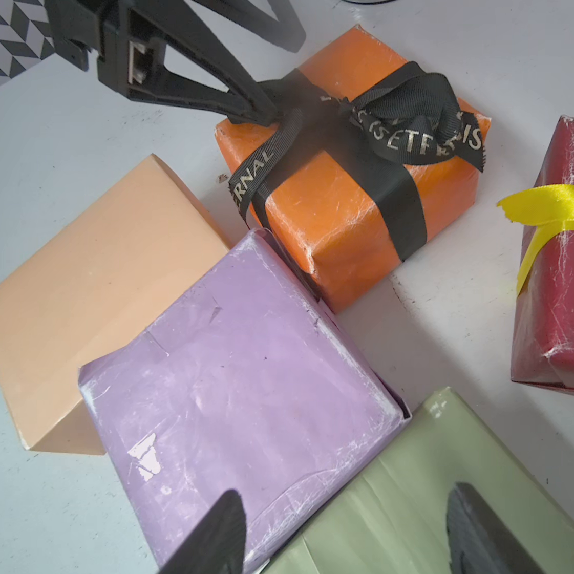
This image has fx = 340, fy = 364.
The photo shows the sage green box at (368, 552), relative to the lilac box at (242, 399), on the right.
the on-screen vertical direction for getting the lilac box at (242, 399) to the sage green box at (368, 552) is down
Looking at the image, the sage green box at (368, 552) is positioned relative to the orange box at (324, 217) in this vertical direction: down.
